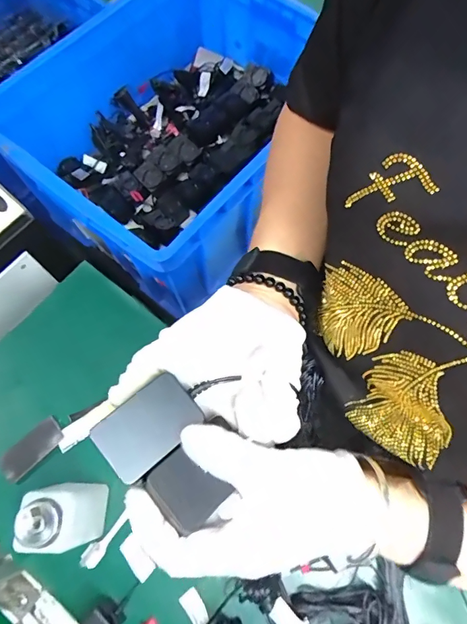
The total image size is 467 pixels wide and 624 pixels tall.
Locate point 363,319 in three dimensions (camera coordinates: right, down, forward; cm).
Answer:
(7.8, 0.4, 24.4)

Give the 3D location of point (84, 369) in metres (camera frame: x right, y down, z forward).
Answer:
(-0.193, 0.074, 0.566)

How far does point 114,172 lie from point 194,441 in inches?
27.81

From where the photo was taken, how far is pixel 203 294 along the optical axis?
81.9 cm

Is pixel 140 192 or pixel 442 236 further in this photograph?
pixel 140 192

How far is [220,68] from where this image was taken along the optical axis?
2.895ft

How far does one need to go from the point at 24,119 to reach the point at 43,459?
564mm

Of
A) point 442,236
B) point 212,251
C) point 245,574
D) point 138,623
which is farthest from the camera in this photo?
point 212,251

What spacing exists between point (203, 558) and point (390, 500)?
4.44 inches

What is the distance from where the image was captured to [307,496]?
24.7 cm

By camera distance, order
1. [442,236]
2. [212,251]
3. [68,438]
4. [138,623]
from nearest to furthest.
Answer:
1. [442,236]
2. [138,623]
3. [68,438]
4. [212,251]

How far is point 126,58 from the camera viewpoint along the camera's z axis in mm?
811

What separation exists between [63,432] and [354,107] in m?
0.467

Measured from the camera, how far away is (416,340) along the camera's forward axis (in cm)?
21.5

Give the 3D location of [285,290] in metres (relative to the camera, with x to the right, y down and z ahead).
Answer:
(0.039, -0.016, 0.302)

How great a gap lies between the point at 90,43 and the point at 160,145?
195 millimetres

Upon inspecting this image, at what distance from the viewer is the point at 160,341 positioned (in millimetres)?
282

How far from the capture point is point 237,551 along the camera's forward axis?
0.239 meters

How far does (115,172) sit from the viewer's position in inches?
32.49

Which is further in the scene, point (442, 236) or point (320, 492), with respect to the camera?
point (320, 492)

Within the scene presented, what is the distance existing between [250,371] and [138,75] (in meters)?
0.816

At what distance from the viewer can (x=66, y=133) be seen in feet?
2.744

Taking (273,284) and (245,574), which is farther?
(273,284)
